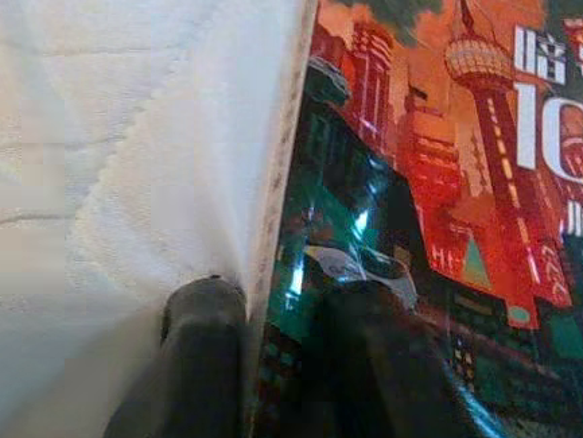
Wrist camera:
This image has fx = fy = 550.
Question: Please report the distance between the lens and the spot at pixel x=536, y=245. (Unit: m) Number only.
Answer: 0.117

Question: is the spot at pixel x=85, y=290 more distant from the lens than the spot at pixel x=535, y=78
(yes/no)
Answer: No

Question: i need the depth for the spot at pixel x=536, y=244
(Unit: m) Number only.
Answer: 0.117

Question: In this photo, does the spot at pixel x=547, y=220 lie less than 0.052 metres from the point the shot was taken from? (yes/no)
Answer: No

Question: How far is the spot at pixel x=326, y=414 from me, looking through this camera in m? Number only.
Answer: 0.086

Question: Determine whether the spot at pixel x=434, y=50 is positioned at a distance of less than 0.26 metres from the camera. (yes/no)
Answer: Yes

